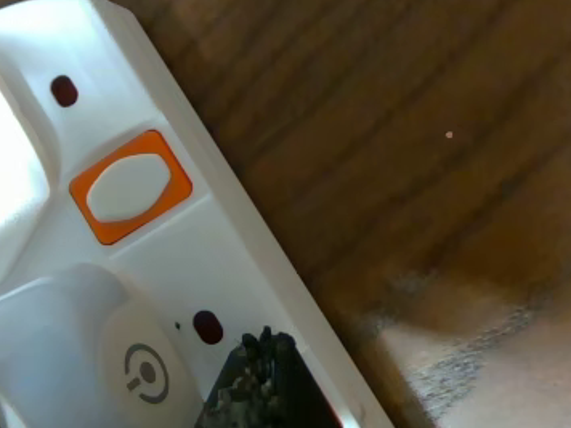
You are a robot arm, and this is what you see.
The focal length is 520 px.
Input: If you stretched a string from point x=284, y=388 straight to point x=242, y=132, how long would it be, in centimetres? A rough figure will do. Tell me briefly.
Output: That's roughly 6 cm.
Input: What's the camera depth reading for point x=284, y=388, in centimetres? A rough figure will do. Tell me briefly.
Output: Looks like 7 cm.
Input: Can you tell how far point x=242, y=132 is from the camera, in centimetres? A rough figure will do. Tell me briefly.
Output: 12 cm or so.
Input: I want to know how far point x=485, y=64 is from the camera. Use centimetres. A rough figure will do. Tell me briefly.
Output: It's 10 cm away.
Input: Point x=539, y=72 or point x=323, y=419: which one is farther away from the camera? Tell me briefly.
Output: My answer is point x=539, y=72.
